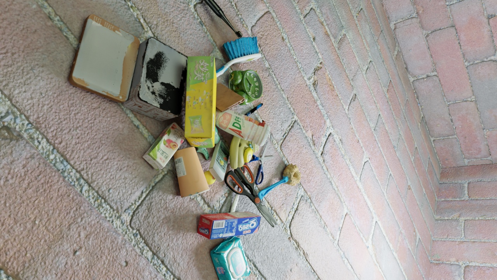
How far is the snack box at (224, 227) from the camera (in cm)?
103.3
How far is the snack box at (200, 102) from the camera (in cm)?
93.4
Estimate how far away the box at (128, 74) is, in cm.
85.6
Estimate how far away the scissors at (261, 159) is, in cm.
122.4
